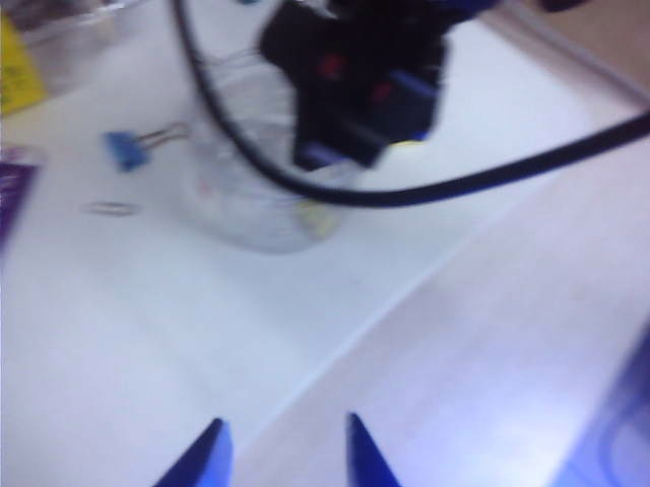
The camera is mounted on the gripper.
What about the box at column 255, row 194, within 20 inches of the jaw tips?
Yes.

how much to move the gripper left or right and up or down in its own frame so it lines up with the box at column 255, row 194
1.7 inches left, then 1.4 inches down.

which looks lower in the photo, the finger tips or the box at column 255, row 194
The finger tips.

